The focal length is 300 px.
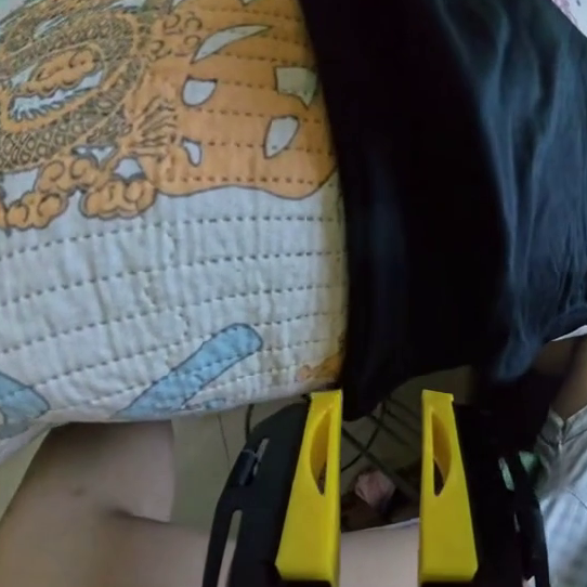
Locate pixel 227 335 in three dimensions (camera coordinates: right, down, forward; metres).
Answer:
(-0.026, 0.015, 0.121)

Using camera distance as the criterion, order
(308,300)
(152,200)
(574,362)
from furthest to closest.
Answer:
(574,362) > (308,300) > (152,200)

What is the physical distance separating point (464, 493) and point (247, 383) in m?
0.104

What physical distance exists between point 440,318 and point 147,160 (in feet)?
0.489

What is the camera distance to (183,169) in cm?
10.3

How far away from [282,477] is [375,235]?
10.2 cm

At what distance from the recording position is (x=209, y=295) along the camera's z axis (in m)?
0.113

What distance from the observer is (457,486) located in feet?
0.193

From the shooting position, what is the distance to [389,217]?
13.2 cm

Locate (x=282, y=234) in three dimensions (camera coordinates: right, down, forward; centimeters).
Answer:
(-0.5, -2.3, 12.0)

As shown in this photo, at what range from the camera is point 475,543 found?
43 millimetres

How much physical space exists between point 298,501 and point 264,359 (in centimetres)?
7.4

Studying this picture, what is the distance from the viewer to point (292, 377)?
15.0 centimetres

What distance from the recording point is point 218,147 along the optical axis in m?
0.107

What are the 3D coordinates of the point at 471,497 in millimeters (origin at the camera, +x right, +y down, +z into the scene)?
(43, 50, 55)

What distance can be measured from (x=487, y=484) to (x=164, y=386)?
11.8 centimetres

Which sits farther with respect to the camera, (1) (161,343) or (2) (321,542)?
(1) (161,343)

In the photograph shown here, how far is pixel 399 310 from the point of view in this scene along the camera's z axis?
0.482ft

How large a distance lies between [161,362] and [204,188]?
62mm

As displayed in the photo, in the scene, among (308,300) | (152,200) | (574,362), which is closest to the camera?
(152,200)

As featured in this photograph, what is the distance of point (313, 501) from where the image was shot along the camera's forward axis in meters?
0.065

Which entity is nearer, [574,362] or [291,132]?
[291,132]

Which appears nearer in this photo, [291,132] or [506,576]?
[506,576]
